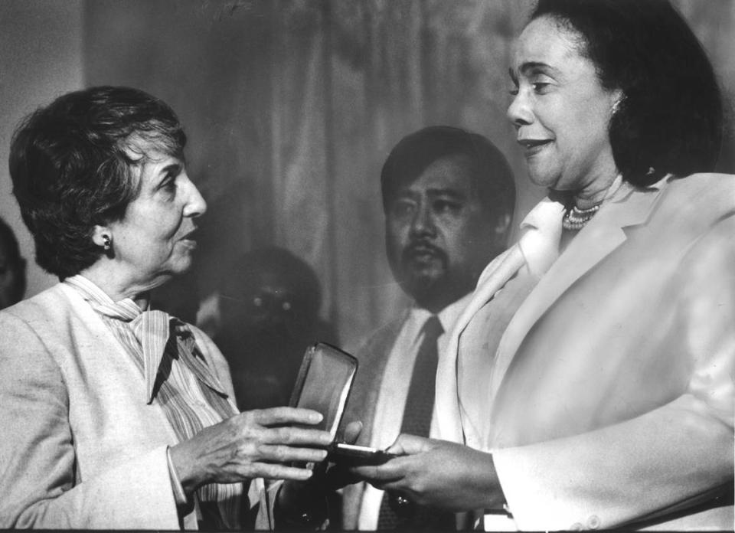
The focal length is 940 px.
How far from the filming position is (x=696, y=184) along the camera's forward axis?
2793 mm

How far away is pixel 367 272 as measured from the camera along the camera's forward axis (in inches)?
117

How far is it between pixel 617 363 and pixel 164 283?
137 cm

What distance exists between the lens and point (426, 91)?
3.02 m

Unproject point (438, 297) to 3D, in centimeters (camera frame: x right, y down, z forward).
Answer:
(22, 10, 295)

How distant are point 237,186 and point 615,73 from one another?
123 cm

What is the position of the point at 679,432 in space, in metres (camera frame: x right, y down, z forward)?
(0.85, 0.45, 2.56)

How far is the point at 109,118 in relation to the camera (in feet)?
9.20

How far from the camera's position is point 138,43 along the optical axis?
309cm

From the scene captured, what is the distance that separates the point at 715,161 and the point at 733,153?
0.08 metres

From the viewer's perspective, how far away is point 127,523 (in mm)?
2580

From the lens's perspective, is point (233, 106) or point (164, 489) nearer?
point (164, 489)

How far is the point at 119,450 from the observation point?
258 cm

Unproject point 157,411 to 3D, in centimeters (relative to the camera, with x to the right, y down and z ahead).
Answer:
(-59, 41, 265)

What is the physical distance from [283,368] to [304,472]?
51 cm

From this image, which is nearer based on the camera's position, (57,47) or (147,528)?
(147,528)

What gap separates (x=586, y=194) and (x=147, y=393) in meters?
1.42

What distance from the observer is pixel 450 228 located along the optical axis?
2943mm

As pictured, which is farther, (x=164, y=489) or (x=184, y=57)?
(x=184, y=57)

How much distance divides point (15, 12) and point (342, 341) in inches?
60.9

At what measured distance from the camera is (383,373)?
2.91 metres
